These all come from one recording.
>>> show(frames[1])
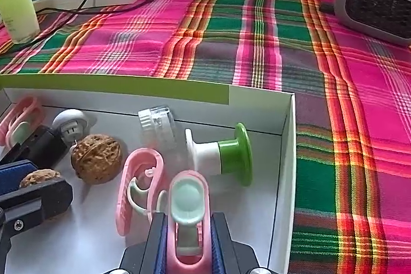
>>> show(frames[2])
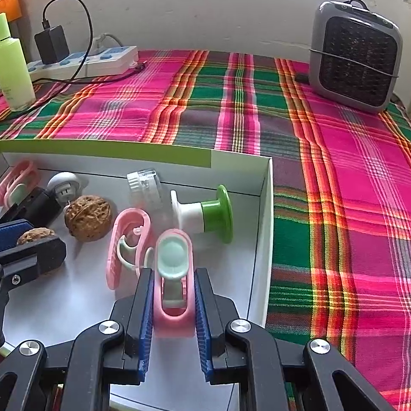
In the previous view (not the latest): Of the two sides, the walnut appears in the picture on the left.
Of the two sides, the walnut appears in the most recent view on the left.
